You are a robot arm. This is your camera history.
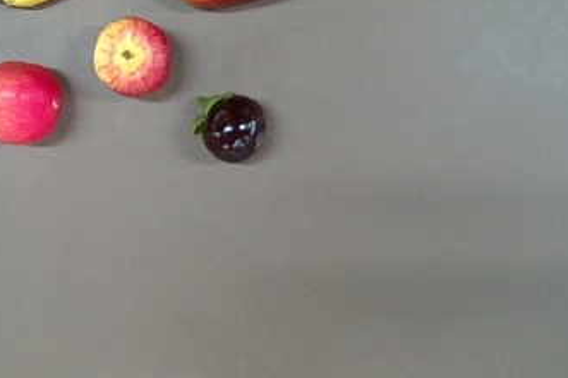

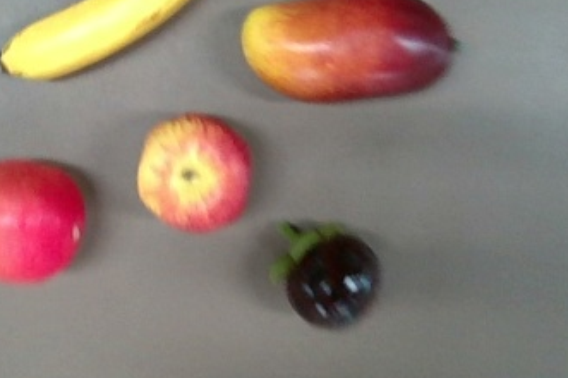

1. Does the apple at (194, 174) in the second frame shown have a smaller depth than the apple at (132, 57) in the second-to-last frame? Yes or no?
yes
